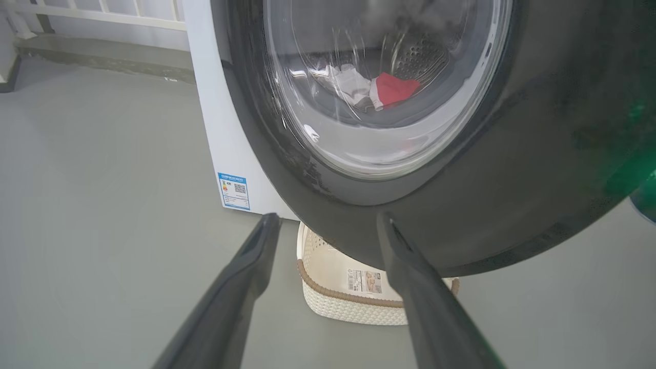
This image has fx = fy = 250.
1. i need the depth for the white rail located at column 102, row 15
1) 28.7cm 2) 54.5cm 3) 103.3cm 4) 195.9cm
3)
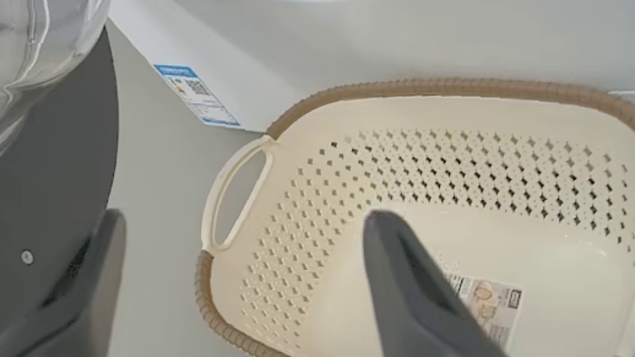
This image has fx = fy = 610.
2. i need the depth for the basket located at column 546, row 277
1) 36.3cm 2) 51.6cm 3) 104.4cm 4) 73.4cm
2)
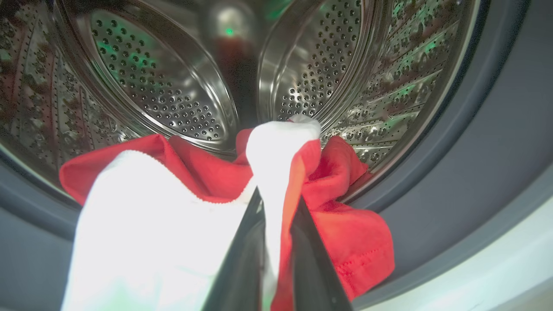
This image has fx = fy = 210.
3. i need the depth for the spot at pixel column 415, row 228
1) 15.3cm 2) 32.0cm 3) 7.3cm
1)
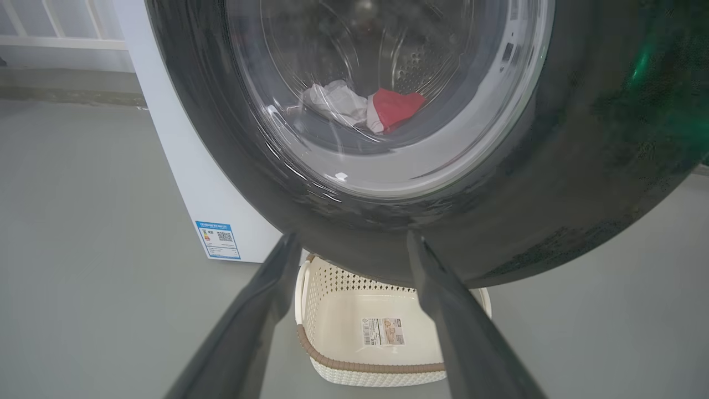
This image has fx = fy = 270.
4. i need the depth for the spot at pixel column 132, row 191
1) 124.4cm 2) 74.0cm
2)
